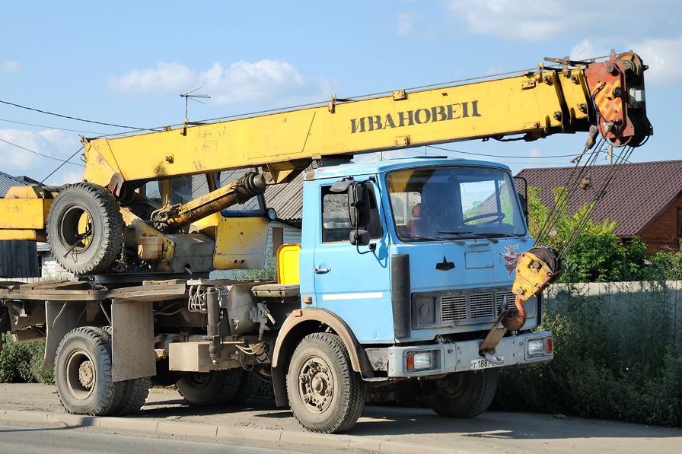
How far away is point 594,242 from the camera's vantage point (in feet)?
70.7

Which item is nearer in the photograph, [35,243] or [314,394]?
[314,394]

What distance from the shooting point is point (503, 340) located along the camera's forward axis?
30.7 feet

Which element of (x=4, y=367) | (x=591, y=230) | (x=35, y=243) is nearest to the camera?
(x=4, y=367)

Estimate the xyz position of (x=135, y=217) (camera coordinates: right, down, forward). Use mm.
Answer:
(-2805, -135, 11747)

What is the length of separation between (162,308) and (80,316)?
1.59 m

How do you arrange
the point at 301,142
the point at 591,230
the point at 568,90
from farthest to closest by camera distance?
the point at 591,230 → the point at 301,142 → the point at 568,90

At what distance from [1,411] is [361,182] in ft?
20.1

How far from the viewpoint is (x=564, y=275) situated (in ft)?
43.4

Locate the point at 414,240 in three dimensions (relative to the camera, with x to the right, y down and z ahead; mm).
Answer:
(756, 141, 9028)

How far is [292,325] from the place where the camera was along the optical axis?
31.4ft

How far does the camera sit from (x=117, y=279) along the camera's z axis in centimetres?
1181

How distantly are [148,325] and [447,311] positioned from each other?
4362mm

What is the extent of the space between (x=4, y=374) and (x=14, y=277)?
1136 cm

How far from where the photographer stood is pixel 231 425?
34.6 feet

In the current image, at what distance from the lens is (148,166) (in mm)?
12097

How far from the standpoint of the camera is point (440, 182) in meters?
9.40

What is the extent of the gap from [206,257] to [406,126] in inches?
150

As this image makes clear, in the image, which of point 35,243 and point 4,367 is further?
point 35,243

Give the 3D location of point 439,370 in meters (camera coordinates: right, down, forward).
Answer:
(0.99, 1.45, 8.86)

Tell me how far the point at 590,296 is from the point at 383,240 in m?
4.17

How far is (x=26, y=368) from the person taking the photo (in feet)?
51.2

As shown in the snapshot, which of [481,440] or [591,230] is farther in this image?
[591,230]
